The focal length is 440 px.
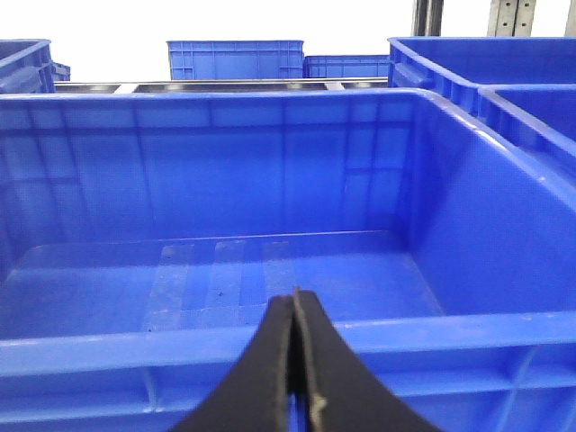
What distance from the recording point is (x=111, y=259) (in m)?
0.432

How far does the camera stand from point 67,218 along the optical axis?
0.436 m

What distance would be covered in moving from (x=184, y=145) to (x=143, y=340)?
289 mm

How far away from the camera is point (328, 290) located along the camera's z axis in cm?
39.6

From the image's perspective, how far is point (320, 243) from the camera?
456 millimetres

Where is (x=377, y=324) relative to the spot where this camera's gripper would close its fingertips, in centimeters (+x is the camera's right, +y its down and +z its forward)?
(2.9, 0.9, 3.6)

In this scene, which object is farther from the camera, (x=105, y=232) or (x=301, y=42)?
(x=301, y=42)

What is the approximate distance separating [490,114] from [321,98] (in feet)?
0.484

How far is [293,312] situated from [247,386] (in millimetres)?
29

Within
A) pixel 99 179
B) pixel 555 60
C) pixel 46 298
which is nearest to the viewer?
pixel 46 298

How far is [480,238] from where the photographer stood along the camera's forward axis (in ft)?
1.025

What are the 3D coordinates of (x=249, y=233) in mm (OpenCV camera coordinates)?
(-44, 28, 462)

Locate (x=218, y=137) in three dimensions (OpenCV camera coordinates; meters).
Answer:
(-0.068, -0.065, 0.411)

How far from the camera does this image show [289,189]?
44.2 centimetres

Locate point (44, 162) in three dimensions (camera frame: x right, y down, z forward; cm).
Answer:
(-22.7, -4.1, 40.9)

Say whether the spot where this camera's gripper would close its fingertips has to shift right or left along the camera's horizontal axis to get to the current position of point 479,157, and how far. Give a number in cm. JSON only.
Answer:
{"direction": "right", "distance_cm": 13.1}

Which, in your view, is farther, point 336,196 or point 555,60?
point 555,60

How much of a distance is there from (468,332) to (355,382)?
3.56 inches

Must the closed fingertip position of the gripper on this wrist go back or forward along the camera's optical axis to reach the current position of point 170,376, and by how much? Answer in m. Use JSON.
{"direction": "forward", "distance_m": 0.033}

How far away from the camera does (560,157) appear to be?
0.985ft

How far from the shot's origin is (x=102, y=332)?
35.2 centimetres

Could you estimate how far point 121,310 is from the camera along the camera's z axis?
0.373m

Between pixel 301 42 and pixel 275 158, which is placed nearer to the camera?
pixel 275 158

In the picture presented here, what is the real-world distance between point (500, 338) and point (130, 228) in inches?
14.96

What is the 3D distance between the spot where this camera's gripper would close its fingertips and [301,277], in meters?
0.296

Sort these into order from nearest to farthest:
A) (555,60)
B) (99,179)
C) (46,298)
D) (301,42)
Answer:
1. (46,298)
2. (99,179)
3. (555,60)
4. (301,42)

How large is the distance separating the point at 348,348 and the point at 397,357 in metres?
0.076
